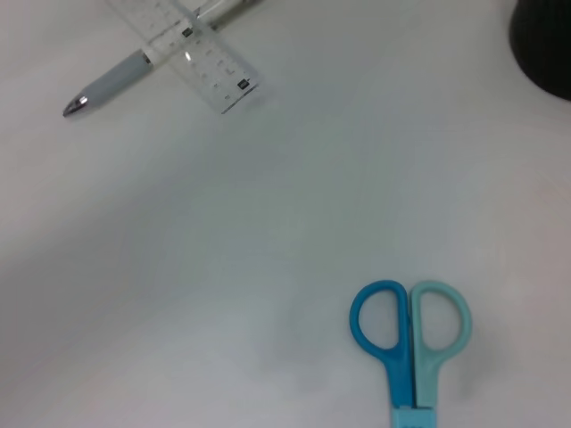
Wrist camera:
**What's the z-distance of the scissors located at (409,343) from the camera? Reply in plain English.**
The depth of the scissors located at (409,343) is 0.238 m.

**Where in the image do you see a pen, and how far from the camera (in m)?**
(111,86), 0.296 m

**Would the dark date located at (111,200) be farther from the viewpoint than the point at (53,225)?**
I don't see any dark date in this image.

